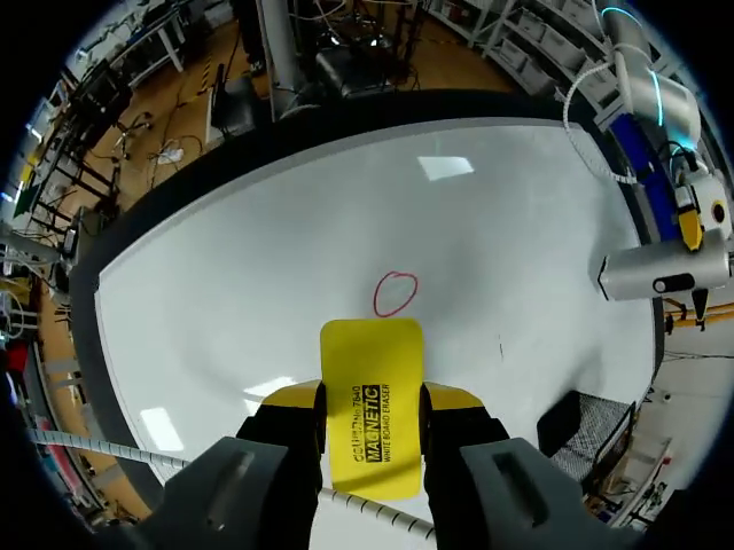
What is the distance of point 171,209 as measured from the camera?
0.187 m

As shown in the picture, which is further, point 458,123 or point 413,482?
point 458,123

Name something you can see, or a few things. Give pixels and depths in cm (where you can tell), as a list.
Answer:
- whiteboard (231, 298): 18.1 cm
- eraser (369, 356): 10.4 cm
- cup (585, 430)

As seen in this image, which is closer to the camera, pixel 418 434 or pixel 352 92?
pixel 418 434

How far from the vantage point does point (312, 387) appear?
93 millimetres

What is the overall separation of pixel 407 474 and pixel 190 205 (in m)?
0.286

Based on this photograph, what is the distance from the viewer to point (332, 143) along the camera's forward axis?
0.685ft

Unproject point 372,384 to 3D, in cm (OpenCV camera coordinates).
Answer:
(0.0, 4.6, 10.1)

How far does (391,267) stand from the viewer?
0.643 ft

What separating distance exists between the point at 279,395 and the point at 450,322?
0.150m

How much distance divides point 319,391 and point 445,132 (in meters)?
0.267

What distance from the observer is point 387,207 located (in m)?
0.203

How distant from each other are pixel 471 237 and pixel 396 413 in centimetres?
16.7

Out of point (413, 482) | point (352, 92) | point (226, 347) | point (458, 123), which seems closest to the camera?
point (413, 482)

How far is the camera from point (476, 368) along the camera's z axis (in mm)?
189

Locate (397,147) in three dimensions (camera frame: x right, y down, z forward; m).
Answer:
(0.024, -0.132, 0.214)

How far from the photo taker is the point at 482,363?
190 mm

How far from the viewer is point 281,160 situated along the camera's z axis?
0.203 meters
